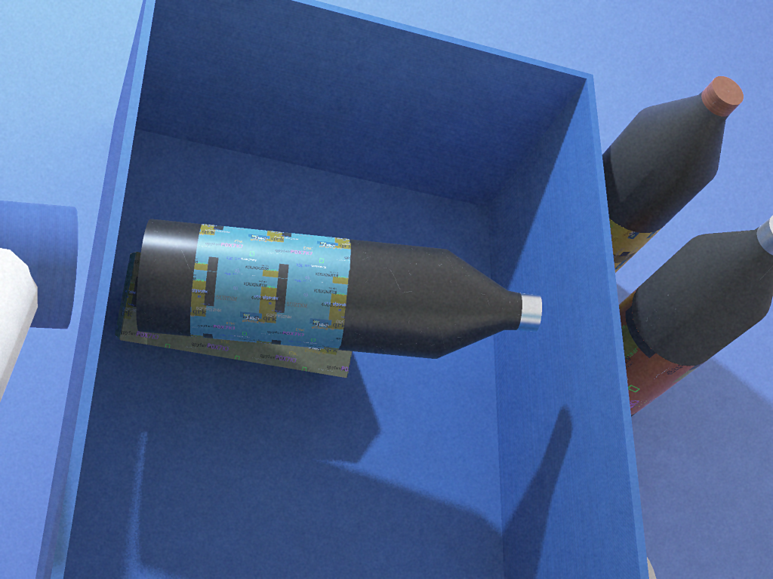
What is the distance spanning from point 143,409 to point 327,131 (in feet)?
1.065

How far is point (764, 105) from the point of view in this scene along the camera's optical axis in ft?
4.714

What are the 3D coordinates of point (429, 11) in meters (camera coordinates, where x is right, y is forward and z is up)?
(0.050, 1.305, 0.325)

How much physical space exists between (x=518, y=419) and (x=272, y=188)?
33.0cm

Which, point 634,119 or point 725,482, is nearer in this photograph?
point 634,119

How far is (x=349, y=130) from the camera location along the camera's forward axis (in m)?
1.077

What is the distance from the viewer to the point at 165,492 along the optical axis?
35.99 inches

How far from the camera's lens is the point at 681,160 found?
0.954 metres

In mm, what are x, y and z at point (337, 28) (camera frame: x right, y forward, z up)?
(-42, 957, 224)

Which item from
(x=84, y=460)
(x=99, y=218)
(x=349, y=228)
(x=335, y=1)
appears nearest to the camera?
(x=84, y=460)

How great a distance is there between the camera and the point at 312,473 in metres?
0.967

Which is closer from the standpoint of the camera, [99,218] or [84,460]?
[84,460]

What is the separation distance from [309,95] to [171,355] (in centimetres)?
27.1

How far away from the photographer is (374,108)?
3.437 feet

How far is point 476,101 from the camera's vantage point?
3.405 ft

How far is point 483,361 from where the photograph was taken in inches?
42.79

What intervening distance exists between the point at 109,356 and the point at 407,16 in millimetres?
564
